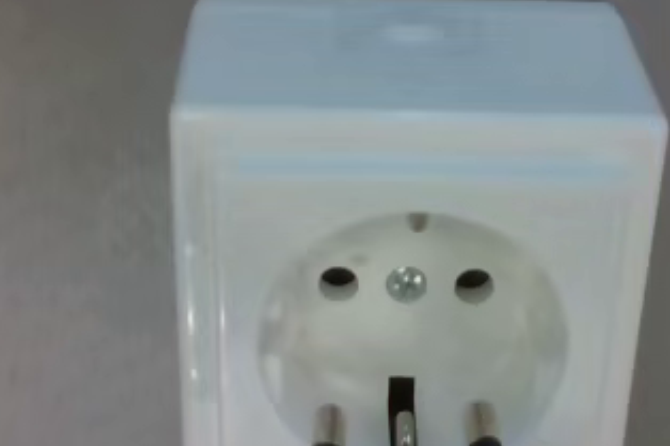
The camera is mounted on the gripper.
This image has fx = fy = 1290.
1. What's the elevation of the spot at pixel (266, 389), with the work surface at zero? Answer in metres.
Its height is 0.051 m.
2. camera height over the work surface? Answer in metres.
The camera is at 0.190 m.
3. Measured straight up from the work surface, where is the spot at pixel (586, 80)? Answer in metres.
It's 0.037 m up.
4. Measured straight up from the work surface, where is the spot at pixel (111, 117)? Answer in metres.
It's 0.000 m up.
